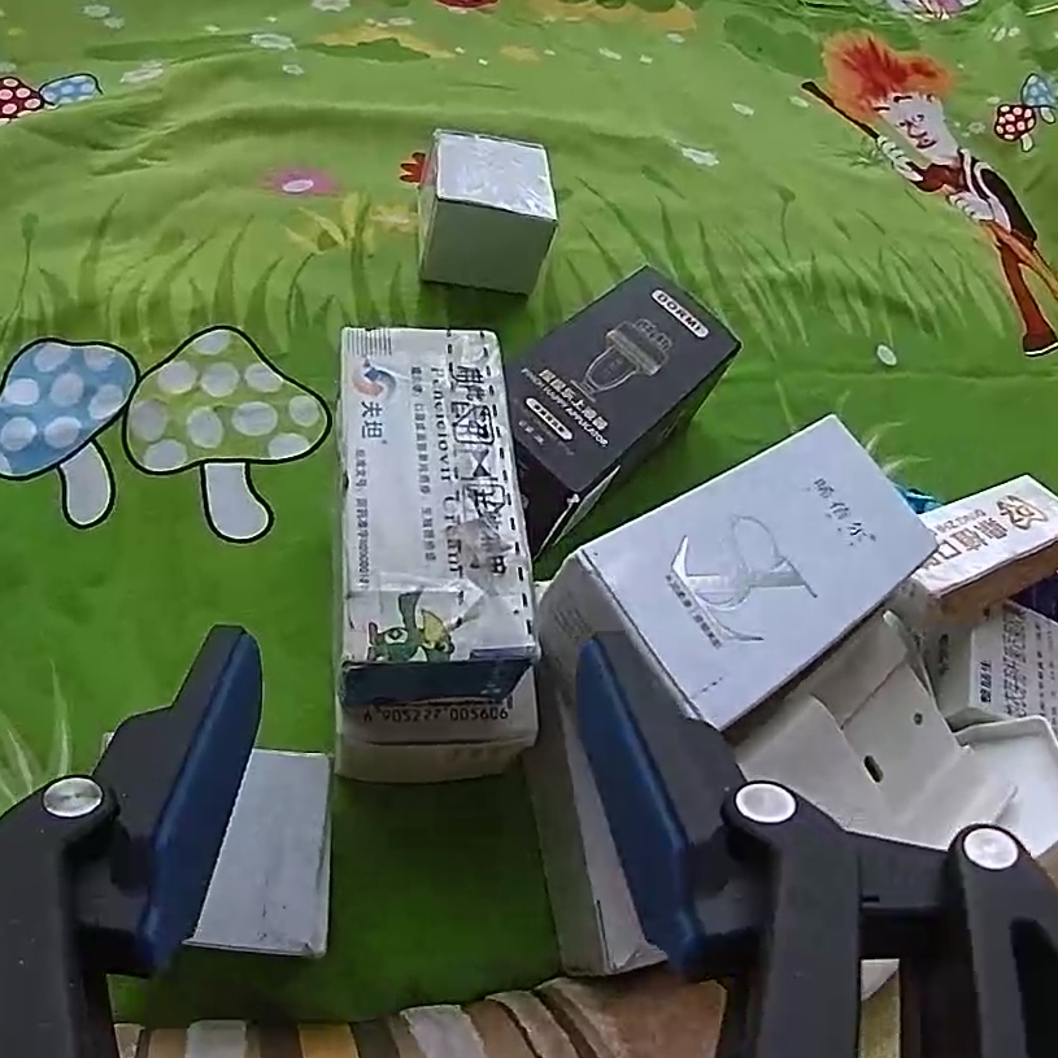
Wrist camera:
Which way the black box seen at (618,383) moves to reach the long white medicine box seen at (436,539), left or right in the image: left.
Moving the long white medicine box seen at (436,539) over to the silver-white box seen at (754,578) requires a horizontal shift in the frame to the right.
The way the black box seen at (618,383) must go, vertically in the frame, to land at the silver-white box seen at (754,578) is down.
toward the black box seen at (618,383), the camera-relative depth direction for the silver-white box seen at (754,578): farther
